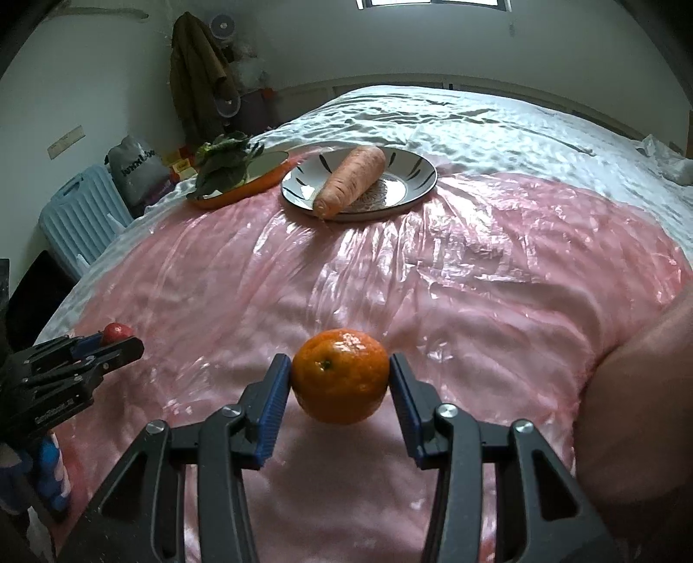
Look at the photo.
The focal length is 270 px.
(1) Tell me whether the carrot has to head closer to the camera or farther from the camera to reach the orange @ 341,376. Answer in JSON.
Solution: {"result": "closer"}
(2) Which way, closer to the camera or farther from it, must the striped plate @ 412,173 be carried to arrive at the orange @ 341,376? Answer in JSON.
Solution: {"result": "closer"}
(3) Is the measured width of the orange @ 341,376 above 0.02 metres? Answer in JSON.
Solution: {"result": true}
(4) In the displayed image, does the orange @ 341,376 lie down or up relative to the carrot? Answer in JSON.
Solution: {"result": "down"}
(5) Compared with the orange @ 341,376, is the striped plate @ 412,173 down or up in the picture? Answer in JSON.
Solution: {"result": "up"}
